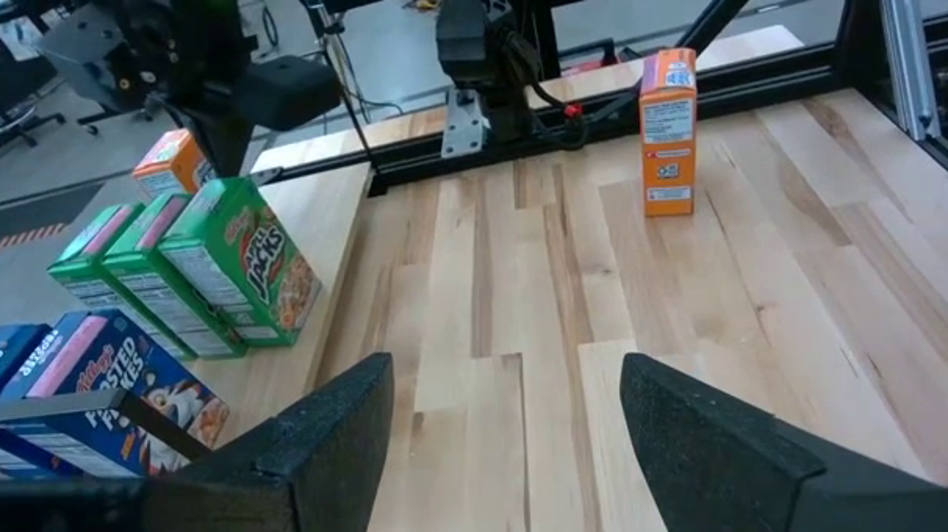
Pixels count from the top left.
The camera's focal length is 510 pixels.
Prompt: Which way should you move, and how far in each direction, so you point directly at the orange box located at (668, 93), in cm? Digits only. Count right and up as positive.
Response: +14.7, +6.3

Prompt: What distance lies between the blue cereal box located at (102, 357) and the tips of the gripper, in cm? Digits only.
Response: 28.6

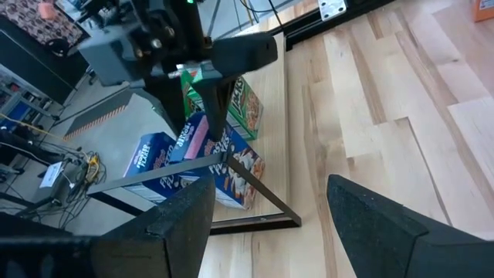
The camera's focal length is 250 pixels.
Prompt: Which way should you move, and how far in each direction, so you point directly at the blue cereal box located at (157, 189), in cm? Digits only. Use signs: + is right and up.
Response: -11.9, -9.7

